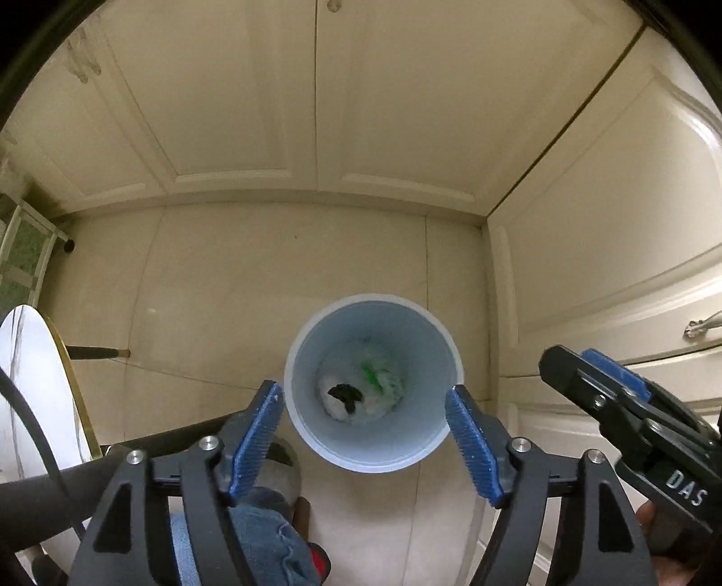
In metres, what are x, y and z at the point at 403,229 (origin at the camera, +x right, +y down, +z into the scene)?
(0.114, -0.225, 0.718)

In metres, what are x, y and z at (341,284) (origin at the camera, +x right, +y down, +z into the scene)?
(-0.042, -0.076, 0.697)

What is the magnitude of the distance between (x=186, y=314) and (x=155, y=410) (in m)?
0.27

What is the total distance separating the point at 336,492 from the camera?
0.60 m

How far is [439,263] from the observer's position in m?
0.72

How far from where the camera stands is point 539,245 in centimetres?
53.3

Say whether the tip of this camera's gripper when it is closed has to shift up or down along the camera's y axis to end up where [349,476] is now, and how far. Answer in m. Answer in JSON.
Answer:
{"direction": "down", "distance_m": 0.346}

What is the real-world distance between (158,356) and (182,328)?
0.11 meters

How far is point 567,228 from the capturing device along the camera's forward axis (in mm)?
437

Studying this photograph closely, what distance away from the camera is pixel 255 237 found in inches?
27.38

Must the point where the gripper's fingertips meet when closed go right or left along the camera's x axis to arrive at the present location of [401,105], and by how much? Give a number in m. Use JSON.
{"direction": "right", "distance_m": 0.065}

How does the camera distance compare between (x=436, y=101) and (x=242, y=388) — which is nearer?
(x=436, y=101)

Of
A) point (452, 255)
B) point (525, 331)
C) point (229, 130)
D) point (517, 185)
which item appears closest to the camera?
point (229, 130)

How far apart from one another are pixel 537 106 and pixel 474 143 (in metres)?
0.14

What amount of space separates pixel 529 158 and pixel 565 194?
106mm

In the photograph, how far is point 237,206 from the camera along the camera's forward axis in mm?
701

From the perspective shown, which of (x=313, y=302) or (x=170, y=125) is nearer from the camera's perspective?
(x=170, y=125)

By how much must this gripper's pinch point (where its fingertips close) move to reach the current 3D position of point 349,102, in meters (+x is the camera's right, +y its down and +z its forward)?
(-0.014, -0.357, 0.215)

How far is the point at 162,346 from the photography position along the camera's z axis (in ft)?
2.02

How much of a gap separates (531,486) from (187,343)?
740 millimetres

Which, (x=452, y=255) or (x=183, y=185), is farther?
(x=452, y=255)

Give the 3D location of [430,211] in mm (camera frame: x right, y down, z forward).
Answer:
(174, -257, 658)

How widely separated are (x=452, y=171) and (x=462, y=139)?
8.9 centimetres

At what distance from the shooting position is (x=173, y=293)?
2.112 ft

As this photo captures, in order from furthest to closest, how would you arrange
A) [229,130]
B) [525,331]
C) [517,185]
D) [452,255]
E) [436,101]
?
[452,255] → [525,331] → [517,185] → [229,130] → [436,101]

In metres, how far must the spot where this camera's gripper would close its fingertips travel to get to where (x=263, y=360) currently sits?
0.56

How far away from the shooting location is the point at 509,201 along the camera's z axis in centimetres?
55.3
